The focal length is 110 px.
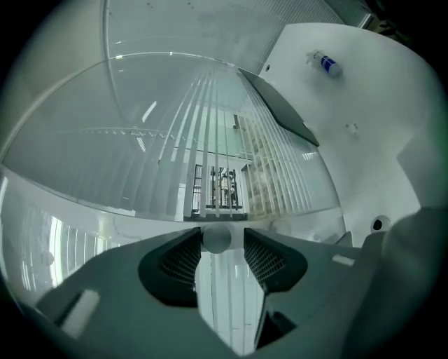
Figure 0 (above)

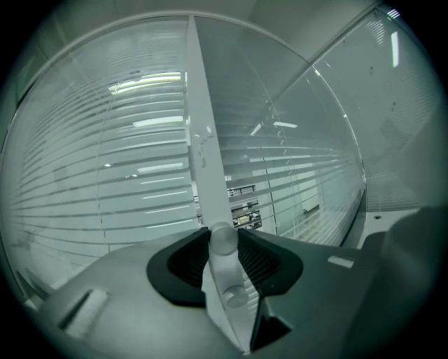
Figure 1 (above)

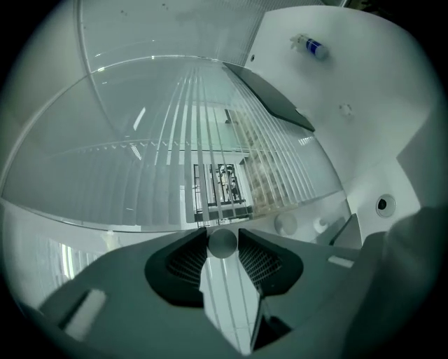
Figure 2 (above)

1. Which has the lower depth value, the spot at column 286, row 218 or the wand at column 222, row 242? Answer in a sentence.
Between the spot at column 286, row 218 and the wand at column 222, row 242, the lens is nearest to the wand at column 222, row 242.
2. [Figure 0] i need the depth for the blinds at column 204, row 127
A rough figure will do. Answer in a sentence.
The distance between the lens and the blinds at column 204, row 127 is 21 cm.
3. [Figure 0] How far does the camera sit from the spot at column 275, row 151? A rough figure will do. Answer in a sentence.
Relative to the camera, the spot at column 275, row 151 sits at a depth of 24 cm.
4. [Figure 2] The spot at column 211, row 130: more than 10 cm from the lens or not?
yes
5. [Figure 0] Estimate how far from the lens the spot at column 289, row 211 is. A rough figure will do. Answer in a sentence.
The distance from the camera to the spot at column 289, row 211 is 17 cm.
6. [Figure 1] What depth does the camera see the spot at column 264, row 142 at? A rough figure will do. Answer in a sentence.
In camera coordinates, the spot at column 264, row 142 has a depth of 18 cm.
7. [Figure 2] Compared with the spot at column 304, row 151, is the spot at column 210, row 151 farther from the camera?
no
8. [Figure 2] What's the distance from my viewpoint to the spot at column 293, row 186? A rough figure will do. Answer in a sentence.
Along the camera's viewing axis, the spot at column 293, row 186 is 18 cm out.
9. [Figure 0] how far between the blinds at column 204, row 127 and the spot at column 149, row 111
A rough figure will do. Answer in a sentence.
distance from the blinds at column 204, row 127 to the spot at column 149, row 111 is roughly 13 cm
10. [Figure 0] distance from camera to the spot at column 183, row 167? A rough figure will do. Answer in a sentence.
From the lens, the spot at column 183, row 167 is about 15 cm away.
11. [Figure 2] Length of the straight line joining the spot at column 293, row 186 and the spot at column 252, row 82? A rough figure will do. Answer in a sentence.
The real-world distance between the spot at column 293, row 186 and the spot at column 252, row 82 is approximately 45 cm.
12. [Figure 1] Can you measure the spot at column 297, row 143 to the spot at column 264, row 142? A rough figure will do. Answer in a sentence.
The spot at column 297, row 143 and the spot at column 264, row 142 sit about 11 cm from each other.
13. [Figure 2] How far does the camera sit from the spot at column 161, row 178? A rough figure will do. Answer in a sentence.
The distance from the camera to the spot at column 161, row 178 is 14 cm.
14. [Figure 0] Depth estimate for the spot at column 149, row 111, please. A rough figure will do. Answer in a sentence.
The spot at column 149, row 111 has a depth from the camera of 19 cm.
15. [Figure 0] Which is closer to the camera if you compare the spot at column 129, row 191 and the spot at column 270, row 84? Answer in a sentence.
Weighing the spot at column 129, row 191 against the spot at column 270, row 84 for camera distance, the nearer is the spot at column 129, row 191.
